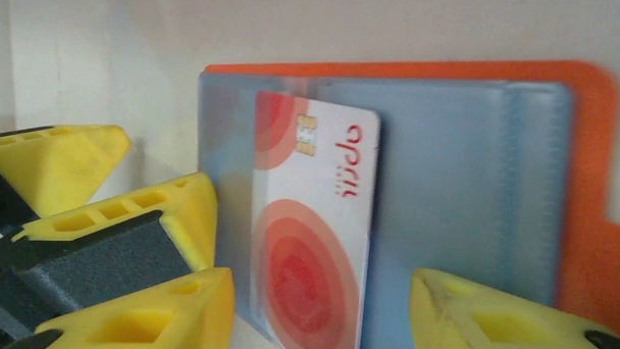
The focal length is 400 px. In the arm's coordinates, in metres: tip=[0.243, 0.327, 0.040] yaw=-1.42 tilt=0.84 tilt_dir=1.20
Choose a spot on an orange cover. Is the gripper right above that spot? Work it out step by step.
Orange cover: at (602, 255)
Spot straight below the gripper: (374, 263)
Gap right in the image ≈ 0.049 m
Gap up in the image ≈ 0.013 m
Image right, in the arm's axes = (cos(yaw), sin(yaw)) = (cos(-1.42), sin(-1.42)) = (0.150, -0.989)
Image up, in the arm's axes = (-sin(yaw), cos(yaw)) = (0.989, 0.150)
Move = gap right × image right + gap up × image up = 0.049 × (0.150, -0.989) + 0.013 × (0.989, 0.150) = (0.020, -0.047) m
New position = tip + move = (0.243, 0.327) + (0.020, -0.047) = (0.263, 0.280) m
Distance to move = √(0.020² + (-0.047)²) = 0.051 m
Lined up (within 0.02 m)? 0.051 ≥ 0.02, so no
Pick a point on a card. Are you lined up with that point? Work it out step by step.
Card: at (314, 169)
Spot straight below the gripper: (374, 263)
Gap right in the image ≈ -0.022 m
Gap up in the image ≈ 0.024 m
Image right, in the arm's axes = (cos(yaw), sin(yaw)) = (cos(-1.42), sin(-1.42)) = (0.150, -0.989)
Image up, in the arm's axes = (-sin(yaw), cos(yaw)) = (0.989, 0.150)
Move = gap right × image right + gap up × image up = -0.022 × (0.150, -0.989) + 0.024 × (0.989, 0.150) = (0.020, 0.025) m
New position = tip + move = (0.243, 0.327) + (0.020, 0.025) = (0.263, 0.352) m
Distance to move = √(0.020² + 0.025²) = 0.032 m
Lined up (within 0.02 m)? 0.032 ≥ 0.02, so no
